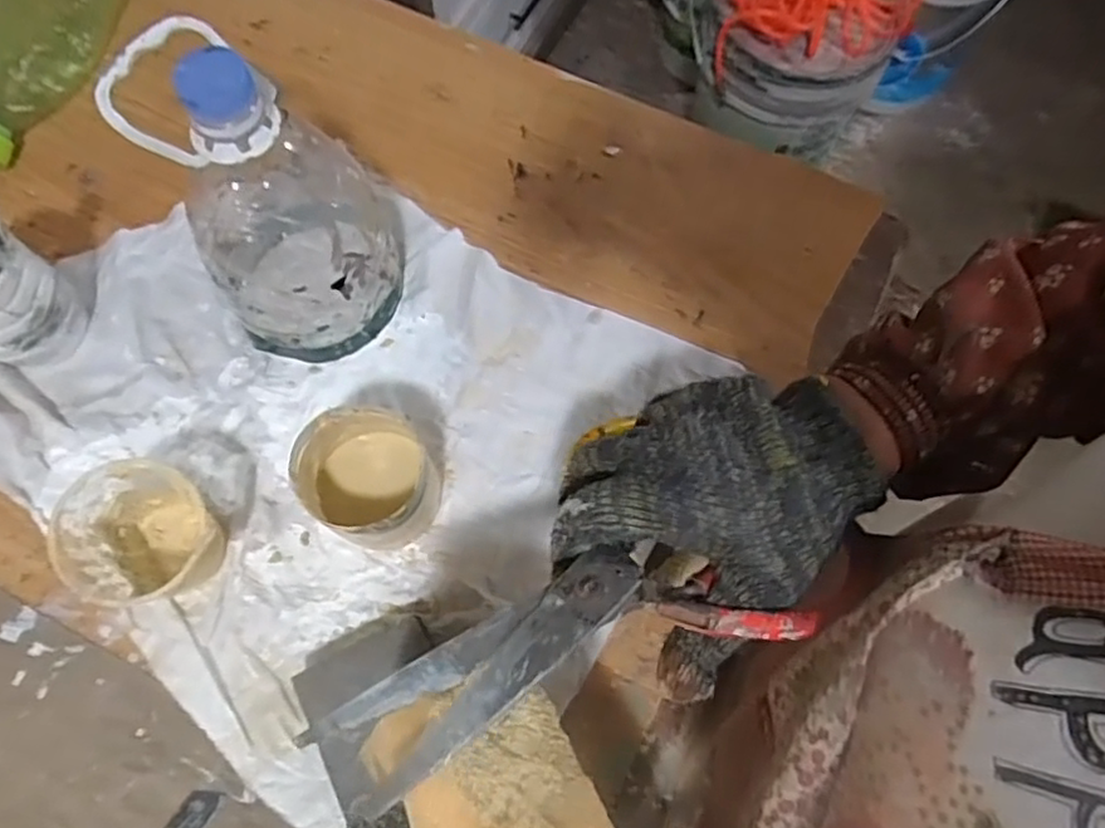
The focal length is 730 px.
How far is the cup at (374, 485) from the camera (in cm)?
38.3
